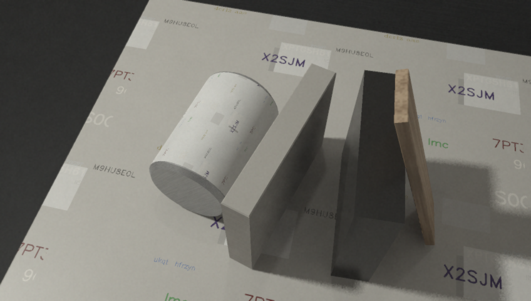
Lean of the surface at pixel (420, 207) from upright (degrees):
0°
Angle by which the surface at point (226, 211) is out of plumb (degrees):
0°
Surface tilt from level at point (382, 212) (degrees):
0°
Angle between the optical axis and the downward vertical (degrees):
32°
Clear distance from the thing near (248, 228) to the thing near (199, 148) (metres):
0.014 meters
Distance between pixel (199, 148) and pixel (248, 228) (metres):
0.083 meters
